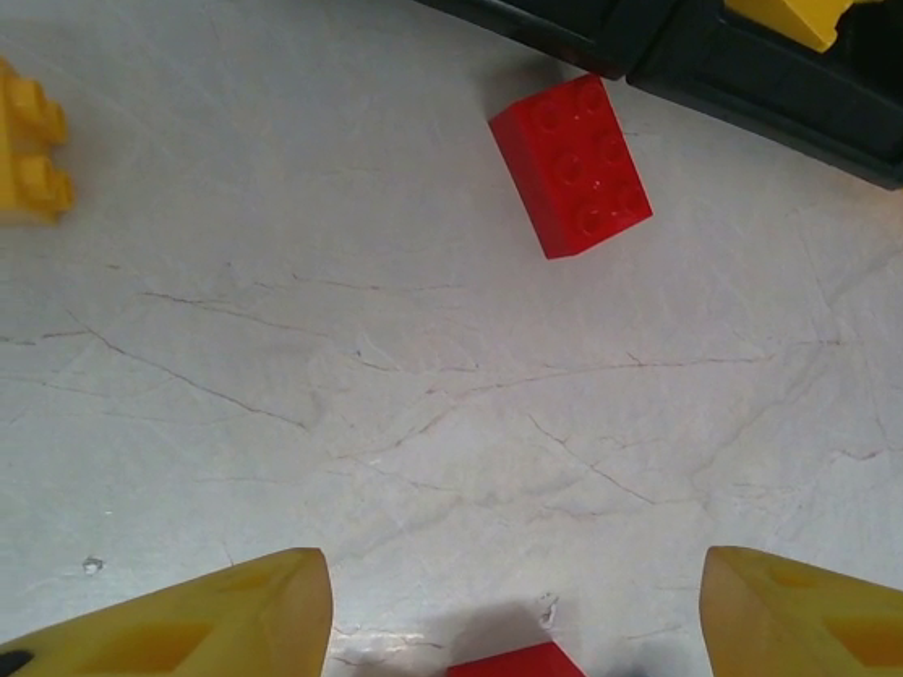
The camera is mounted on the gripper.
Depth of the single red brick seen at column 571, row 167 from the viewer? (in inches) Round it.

7 inches

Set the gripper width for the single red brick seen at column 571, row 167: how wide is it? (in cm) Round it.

4 centimetres

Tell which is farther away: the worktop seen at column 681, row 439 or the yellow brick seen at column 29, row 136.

The worktop

